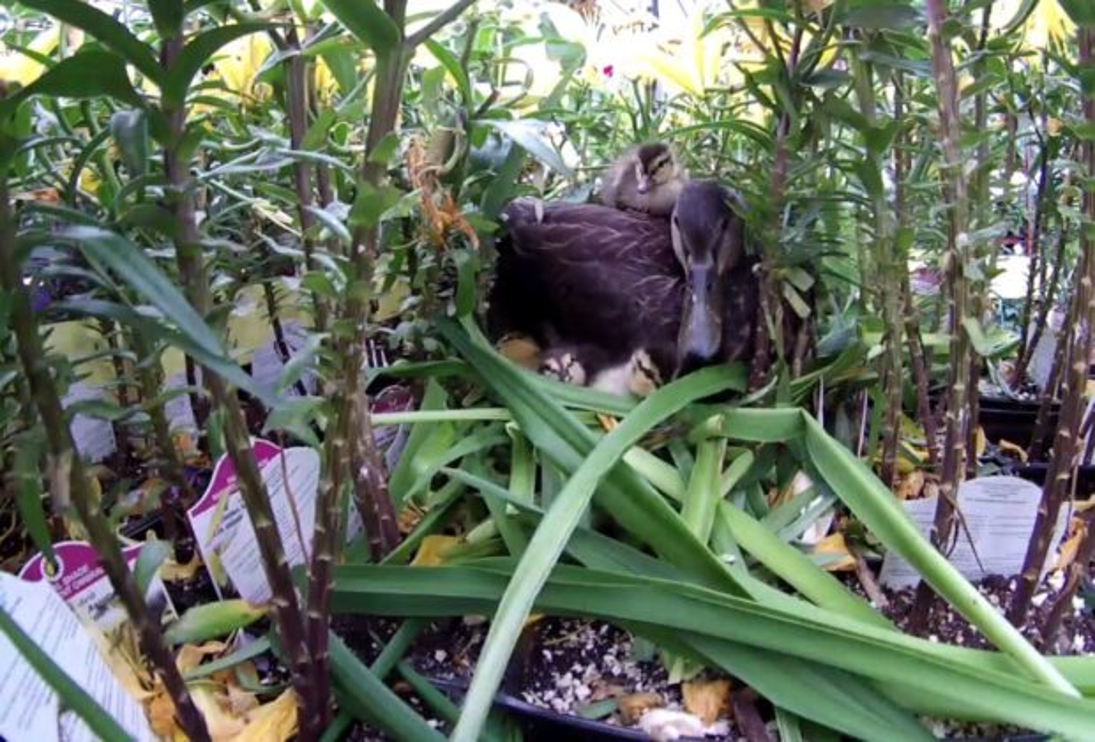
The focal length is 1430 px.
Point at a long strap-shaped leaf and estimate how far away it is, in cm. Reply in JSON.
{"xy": [892, 527], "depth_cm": 78.3}
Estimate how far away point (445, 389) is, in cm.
96.5
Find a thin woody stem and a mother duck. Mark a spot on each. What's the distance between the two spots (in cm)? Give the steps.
Thin woody stem: pixel (237, 431), depth ~ 64.2 cm
Mother duck: pixel (626, 287), depth ~ 98.8 cm
Difference across the image ~ 21.2 cm
Depth difference = 98.8 - 64.2 = 34.6 cm
Straight-line distance = sqrt(difference across the image**2 + depth difference**2) = sqrt(21.2**2 + 34.6**2) = 40.6 cm
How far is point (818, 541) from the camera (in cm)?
85.5
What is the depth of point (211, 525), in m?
0.746
